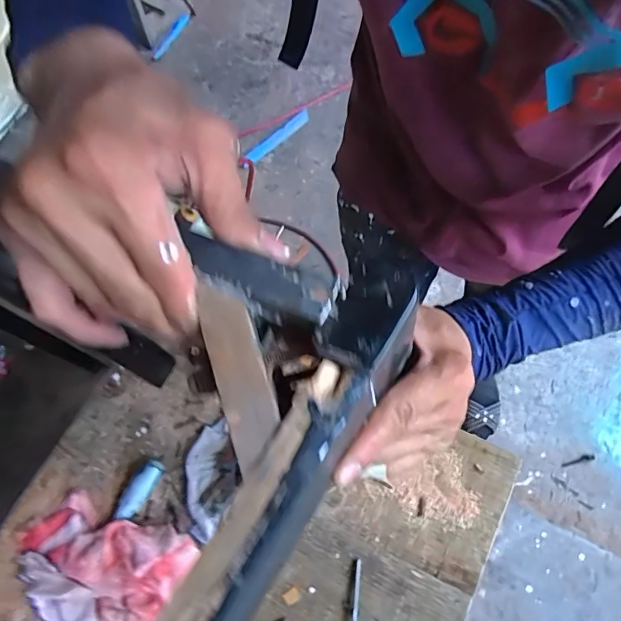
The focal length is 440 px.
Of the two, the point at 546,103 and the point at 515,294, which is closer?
the point at 546,103

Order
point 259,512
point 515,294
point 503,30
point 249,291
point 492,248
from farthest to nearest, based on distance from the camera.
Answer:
1. point 492,248
2. point 515,294
3. point 503,30
4. point 249,291
5. point 259,512

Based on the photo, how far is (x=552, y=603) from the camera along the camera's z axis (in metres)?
0.842

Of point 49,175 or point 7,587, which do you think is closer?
point 49,175

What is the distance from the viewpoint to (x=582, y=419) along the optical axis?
1094 mm

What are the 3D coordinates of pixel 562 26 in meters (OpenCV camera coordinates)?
(0.119, -0.132, 0.212)

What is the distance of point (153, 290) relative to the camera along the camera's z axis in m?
0.201

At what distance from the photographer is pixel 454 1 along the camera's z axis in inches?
10.36

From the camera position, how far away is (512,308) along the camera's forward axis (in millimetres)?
303

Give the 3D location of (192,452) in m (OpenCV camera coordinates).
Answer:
(-0.159, 0.197, 0.604)

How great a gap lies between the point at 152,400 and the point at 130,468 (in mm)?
98

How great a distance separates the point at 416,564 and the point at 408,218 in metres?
0.424

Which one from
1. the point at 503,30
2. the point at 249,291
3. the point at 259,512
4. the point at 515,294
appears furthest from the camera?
the point at 515,294

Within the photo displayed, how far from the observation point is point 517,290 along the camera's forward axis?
31.0 cm

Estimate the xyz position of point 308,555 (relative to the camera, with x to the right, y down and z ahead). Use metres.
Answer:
(-0.001, 0.309, 0.531)

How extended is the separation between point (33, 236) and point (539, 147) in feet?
1.082

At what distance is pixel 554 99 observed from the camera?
255 mm

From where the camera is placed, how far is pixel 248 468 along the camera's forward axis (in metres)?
0.176

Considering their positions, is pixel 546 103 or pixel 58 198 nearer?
pixel 58 198

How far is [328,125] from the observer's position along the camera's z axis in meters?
1.622

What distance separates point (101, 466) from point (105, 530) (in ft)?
0.346

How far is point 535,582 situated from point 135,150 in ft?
3.558

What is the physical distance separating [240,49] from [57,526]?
1.771m
